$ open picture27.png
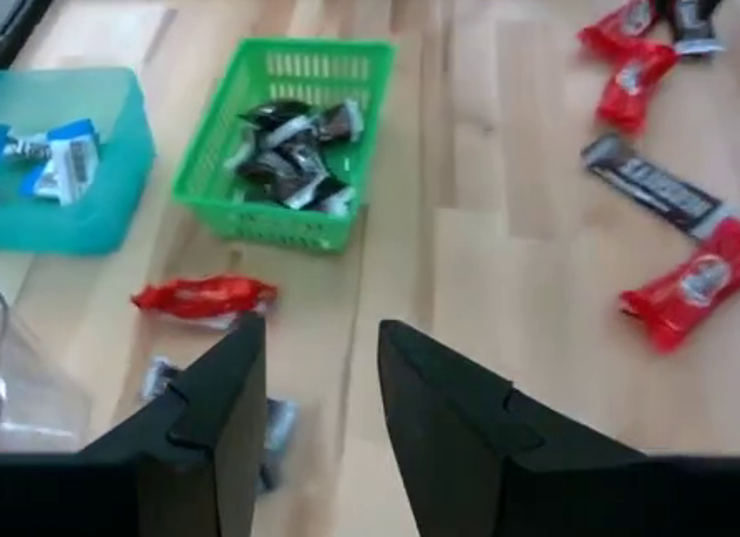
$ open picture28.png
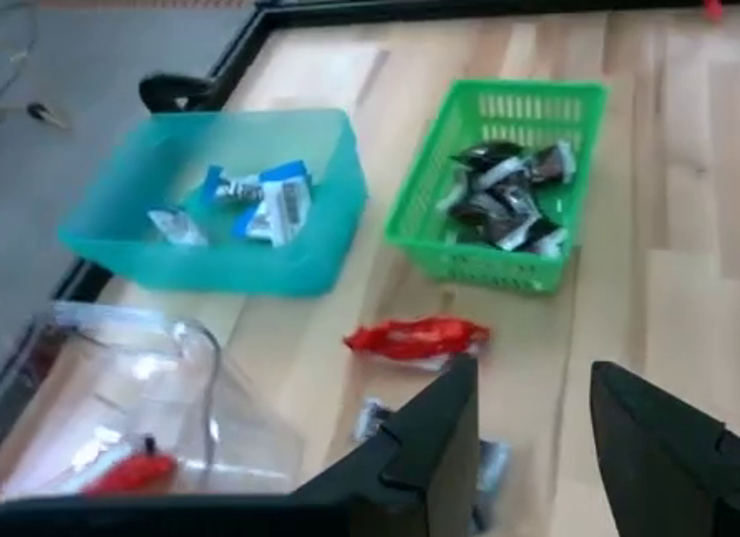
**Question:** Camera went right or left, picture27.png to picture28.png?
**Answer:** Left.

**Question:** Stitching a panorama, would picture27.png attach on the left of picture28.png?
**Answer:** No.

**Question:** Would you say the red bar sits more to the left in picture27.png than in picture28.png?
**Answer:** Yes.

